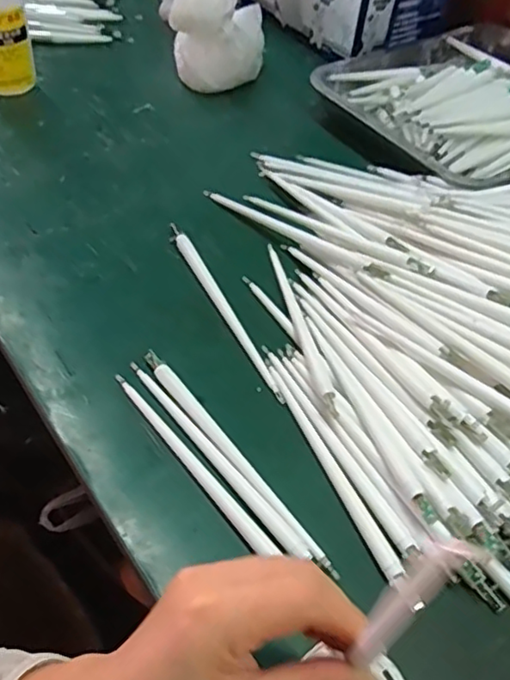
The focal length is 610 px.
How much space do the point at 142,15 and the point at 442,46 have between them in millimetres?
387

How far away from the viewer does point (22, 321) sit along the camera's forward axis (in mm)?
464

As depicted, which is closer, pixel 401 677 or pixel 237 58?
pixel 401 677

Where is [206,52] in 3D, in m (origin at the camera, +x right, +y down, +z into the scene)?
(-0.052, -0.298, 0.704)

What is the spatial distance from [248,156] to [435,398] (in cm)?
36.5

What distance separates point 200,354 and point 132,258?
0.122 meters

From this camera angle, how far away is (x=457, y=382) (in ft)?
1.365

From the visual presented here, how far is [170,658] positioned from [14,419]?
109.3 cm

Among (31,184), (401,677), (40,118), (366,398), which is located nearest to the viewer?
(401,677)

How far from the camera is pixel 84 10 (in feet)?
2.745

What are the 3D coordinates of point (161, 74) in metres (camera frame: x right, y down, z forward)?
(-0.109, -0.297, 0.759)

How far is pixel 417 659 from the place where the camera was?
1.018 ft

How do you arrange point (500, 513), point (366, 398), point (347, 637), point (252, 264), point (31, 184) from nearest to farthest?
point (347, 637)
point (500, 513)
point (366, 398)
point (252, 264)
point (31, 184)

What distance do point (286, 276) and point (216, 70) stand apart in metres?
0.313

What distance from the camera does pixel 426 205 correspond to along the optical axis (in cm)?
54.5

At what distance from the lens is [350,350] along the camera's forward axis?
454mm

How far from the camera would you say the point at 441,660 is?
0.313 meters

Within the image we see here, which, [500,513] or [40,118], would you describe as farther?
[40,118]

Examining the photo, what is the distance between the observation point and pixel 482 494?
0.359m

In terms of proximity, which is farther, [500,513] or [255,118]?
[255,118]

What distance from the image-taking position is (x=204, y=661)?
21.5cm

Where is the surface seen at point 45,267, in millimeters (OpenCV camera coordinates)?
(-173, -56, 515)

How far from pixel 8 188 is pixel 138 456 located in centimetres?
32.1
